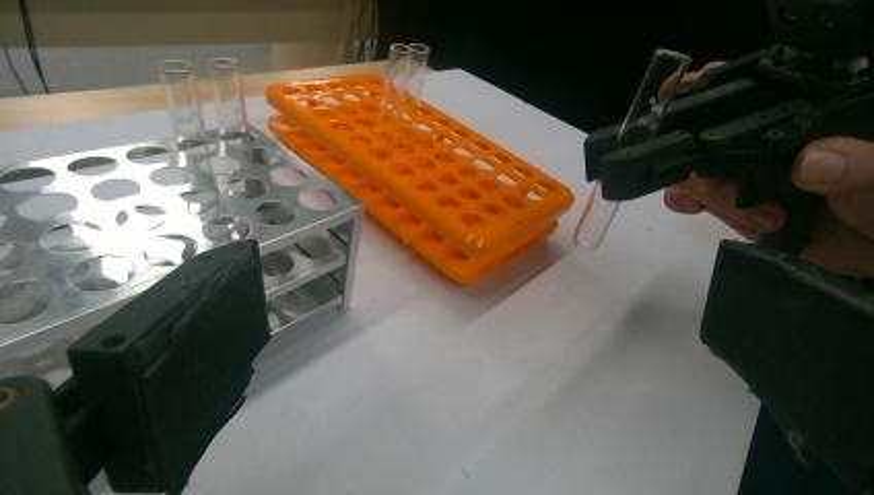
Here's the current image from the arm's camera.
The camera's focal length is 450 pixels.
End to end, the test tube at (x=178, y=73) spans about 4 centimeters.
